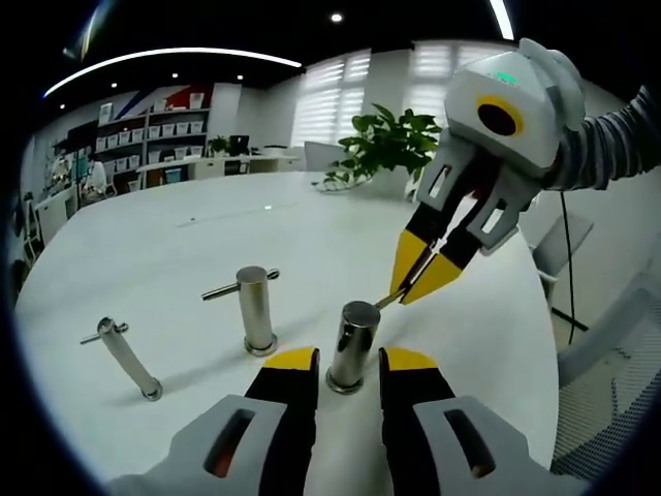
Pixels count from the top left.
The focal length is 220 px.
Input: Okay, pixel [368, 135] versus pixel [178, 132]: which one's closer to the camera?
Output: pixel [368, 135]
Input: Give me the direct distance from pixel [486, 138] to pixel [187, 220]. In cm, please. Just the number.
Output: 46.4
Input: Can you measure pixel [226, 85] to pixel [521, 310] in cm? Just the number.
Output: 594.0
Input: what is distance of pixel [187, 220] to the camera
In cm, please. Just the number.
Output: 34.4
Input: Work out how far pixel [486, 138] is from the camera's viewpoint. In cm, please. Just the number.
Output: 9.9
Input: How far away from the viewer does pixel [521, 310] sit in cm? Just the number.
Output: 22.7
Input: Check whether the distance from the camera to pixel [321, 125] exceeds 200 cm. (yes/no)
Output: Yes.
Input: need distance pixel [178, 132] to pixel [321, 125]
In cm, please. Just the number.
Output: 306.8
